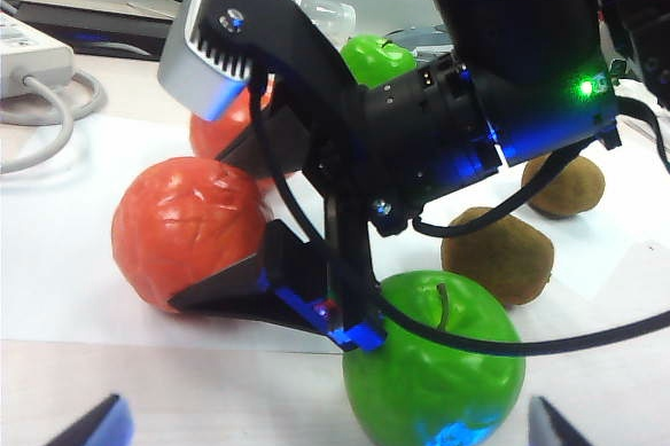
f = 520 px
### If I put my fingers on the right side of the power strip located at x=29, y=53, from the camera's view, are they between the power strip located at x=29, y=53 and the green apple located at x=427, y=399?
yes

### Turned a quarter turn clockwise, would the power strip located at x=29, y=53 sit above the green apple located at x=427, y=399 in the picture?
yes

